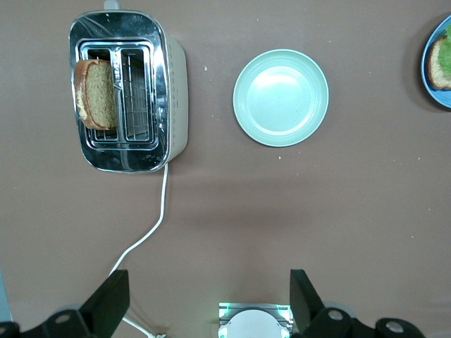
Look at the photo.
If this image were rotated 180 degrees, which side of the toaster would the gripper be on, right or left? left
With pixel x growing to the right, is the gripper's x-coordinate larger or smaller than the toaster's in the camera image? larger
